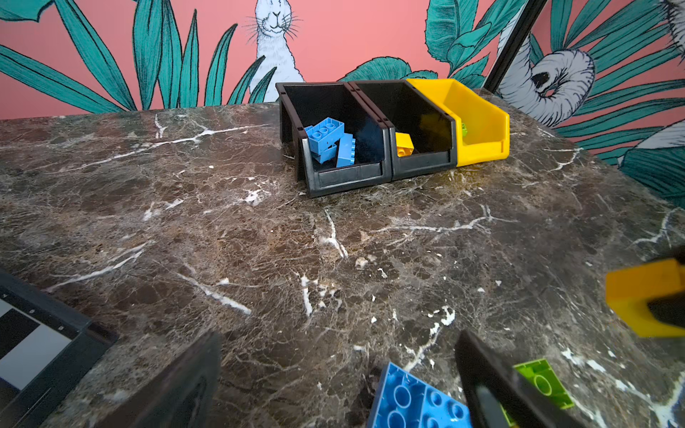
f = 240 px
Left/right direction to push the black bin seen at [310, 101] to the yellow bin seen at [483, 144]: right.
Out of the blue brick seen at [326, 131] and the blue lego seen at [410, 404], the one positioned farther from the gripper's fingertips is the blue brick.
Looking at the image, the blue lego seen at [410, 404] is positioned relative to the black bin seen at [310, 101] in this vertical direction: down.
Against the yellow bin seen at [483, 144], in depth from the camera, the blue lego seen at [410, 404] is closer.
